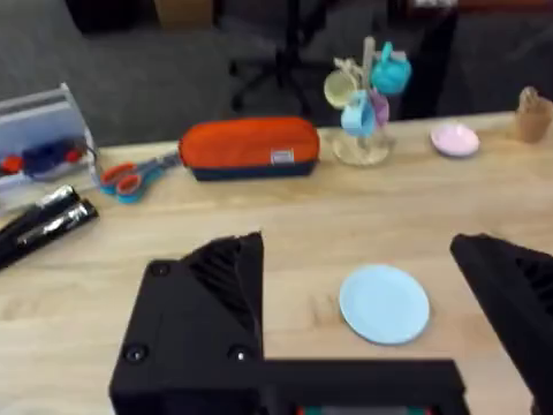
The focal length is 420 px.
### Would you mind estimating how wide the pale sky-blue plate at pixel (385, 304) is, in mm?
Probably around 114mm.

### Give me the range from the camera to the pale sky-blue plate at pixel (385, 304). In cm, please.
It's roughly 55.5cm from the lens.

